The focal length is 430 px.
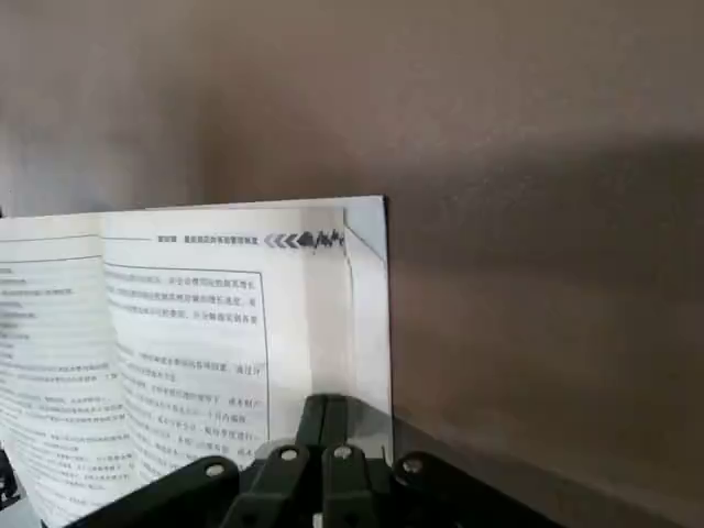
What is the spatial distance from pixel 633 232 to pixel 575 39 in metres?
0.044

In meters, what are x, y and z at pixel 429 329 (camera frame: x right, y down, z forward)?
(0.023, 0.019, 0.128)

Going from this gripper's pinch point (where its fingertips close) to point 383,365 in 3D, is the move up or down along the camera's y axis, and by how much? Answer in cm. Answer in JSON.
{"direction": "up", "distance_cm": 2.3}

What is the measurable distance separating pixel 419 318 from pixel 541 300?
0.037 metres

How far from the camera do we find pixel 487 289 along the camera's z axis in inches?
4.48

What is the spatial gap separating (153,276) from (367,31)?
12.5 cm

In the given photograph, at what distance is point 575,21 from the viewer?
0.092m

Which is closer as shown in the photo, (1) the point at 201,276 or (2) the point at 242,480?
(2) the point at 242,480

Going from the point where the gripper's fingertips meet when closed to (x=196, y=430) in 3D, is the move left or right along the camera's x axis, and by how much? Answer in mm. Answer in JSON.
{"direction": "left", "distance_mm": 57}

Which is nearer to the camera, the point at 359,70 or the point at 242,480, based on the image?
the point at 242,480

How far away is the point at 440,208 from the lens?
12.0 cm

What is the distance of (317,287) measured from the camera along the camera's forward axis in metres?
0.141

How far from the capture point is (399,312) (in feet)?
0.432

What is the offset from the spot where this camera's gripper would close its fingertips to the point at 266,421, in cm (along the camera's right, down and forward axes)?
(-2.4, 0.4, 0.4)

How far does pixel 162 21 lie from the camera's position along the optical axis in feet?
0.724

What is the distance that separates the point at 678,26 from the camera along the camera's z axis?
0.263 feet

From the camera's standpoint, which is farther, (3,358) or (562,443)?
(3,358)

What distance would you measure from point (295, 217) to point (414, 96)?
0.053 metres

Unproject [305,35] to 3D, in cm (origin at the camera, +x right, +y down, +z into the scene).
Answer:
(-1.7, -8.1, 14.9)

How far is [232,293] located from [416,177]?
0.079 m

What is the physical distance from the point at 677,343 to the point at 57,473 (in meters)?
0.281

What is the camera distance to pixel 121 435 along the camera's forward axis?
210mm

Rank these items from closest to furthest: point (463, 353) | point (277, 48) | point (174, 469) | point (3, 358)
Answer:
point (463, 353) < point (277, 48) < point (174, 469) < point (3, 358)

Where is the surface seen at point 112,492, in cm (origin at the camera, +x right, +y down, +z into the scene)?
(-12.0, 11.3, 21.1)

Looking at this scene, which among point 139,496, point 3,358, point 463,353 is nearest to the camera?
point 139,496

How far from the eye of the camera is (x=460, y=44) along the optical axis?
11.0 centimetres

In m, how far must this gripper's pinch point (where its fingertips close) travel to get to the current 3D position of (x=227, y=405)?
0.042
